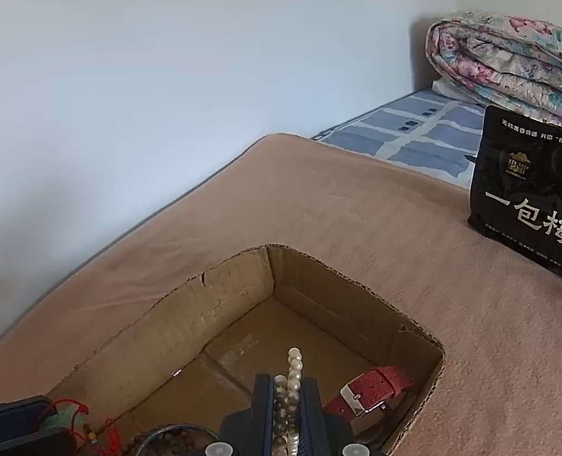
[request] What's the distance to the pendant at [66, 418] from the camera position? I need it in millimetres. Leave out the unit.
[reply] 115
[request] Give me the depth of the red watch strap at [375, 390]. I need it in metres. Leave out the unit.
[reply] 0.162
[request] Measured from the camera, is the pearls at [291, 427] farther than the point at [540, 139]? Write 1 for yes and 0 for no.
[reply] 0
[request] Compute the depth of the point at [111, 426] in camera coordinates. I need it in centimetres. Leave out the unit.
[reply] 20.9
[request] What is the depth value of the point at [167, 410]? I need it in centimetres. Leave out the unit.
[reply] 22.2
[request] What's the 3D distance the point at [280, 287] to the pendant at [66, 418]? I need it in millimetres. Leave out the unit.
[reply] 206
